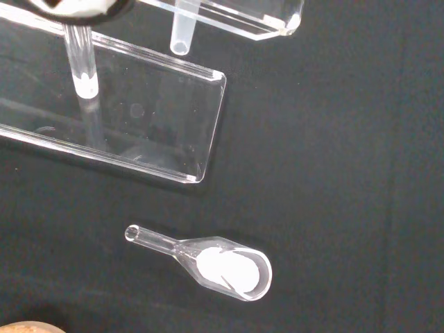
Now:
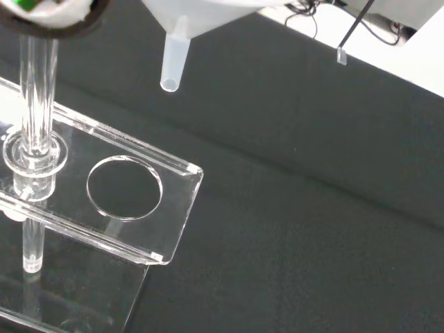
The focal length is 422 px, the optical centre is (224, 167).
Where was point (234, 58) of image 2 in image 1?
out of view
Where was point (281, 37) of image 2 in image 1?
out of view
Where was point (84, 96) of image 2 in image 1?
out of view
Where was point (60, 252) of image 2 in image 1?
[118, 73]
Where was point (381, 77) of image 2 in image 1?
out of view
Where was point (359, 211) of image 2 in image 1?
out of view
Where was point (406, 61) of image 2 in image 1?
out of view
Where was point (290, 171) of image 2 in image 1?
out of view
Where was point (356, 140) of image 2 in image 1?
out of view
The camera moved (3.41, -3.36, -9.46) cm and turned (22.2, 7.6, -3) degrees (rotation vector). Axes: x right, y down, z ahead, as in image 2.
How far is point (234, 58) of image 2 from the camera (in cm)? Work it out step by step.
Same point in image 1: out of view, so can't triangulate
Estimated depth ≈ 68.1 cm
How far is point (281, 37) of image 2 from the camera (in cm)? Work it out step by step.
Same point in image 1: out of view, so can't triangulate
Estimated depth ≈ 76.5 cm
